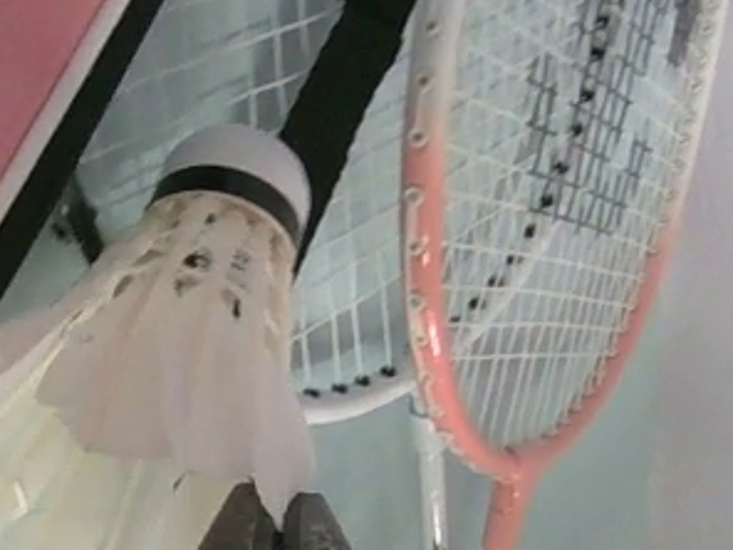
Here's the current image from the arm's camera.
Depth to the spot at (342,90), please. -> 21.9 centimeters
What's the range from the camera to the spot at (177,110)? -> 19.2 centimeters
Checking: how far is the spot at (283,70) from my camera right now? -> 21.0 centimeters
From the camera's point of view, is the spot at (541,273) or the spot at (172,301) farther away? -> The spot at (541,273)
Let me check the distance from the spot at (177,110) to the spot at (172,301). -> 5.5 centimeters
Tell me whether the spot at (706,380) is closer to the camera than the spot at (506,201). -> Nope
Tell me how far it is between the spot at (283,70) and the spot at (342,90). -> 1.5 centimeters
